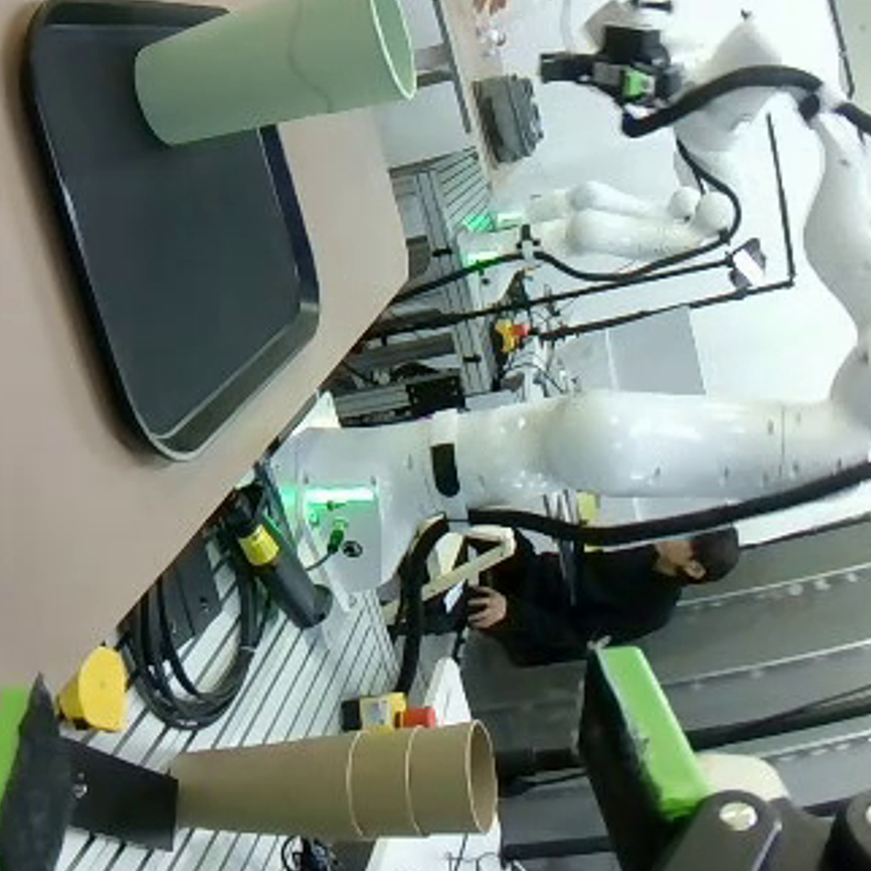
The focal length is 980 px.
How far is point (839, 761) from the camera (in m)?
2.643
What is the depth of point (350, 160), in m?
1.072
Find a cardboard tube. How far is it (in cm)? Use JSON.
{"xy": [453, 785], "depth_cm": 63.7}
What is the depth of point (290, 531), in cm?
91.6
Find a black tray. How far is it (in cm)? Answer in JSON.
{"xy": [190, 250], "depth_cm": 61.9}
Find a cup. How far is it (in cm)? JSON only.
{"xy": [323, 47], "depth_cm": 51.9}
